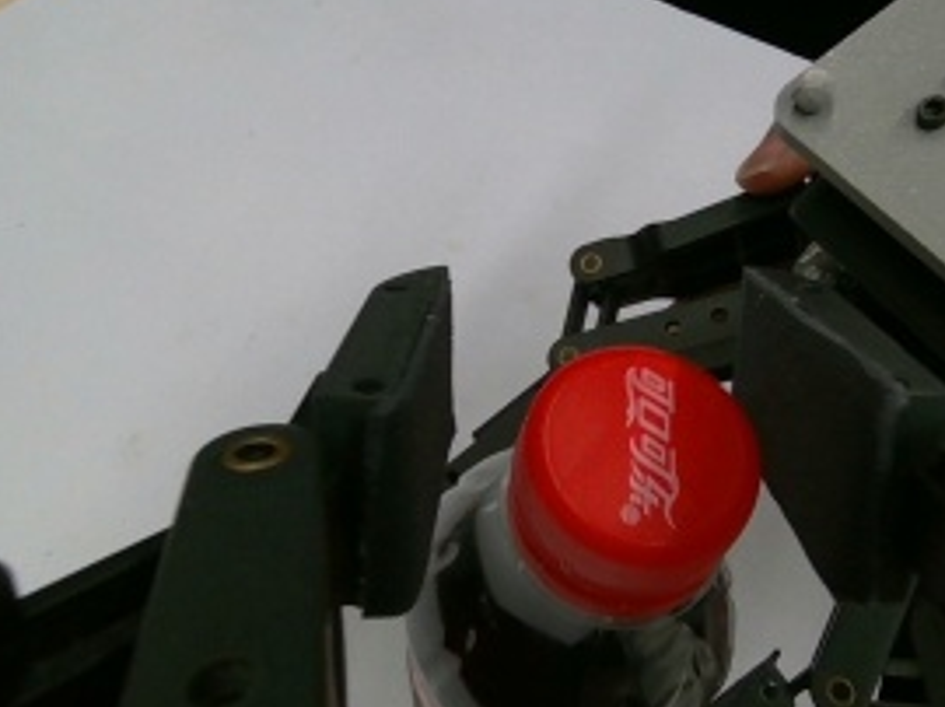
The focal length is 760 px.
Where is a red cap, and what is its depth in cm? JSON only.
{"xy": [631, 495], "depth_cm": 8.7}
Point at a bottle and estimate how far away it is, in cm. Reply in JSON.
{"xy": [572, 617], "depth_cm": 9.6}
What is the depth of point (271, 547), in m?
0.061
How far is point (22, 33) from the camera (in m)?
0.369
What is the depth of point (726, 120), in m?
0.426
